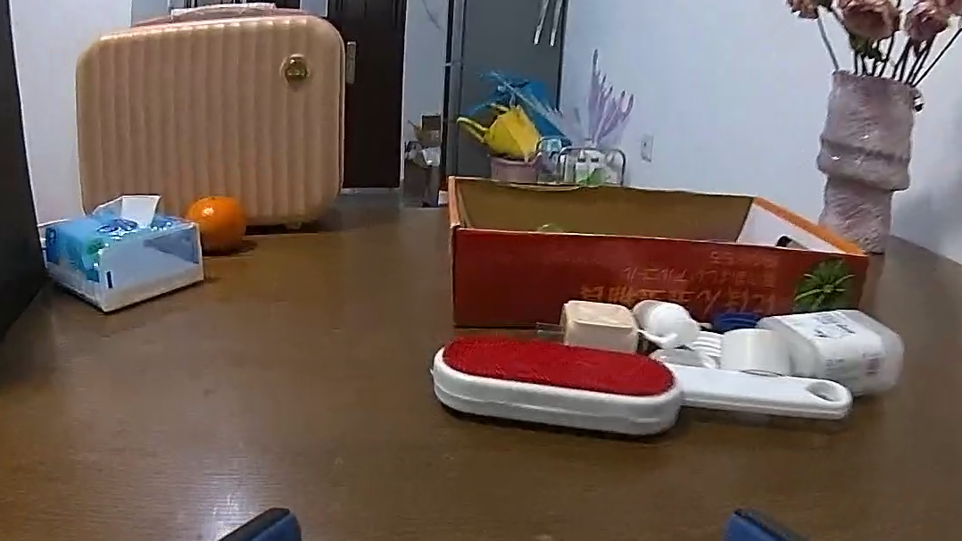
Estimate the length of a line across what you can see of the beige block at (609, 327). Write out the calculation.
Real size ≈ 4.7 cm
Edges: (560, 320), (638, 331)
Size in pixels = √((638 − 560)² + (331 − 320)²) = 79 px
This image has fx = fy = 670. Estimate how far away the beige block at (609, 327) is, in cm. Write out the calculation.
Distance = focal length × real size ÷ size in pixels = 670 × 4.7 ÷ 79 = 39.9 cm
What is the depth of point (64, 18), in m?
2.11
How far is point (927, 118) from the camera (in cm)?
88.7
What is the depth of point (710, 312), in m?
0.48
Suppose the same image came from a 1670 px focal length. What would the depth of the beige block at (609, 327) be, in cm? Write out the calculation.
Distance = focal length × real size ÷ size in pixels = 1670 × 4.7 ÷ 79 = 99.4 cm
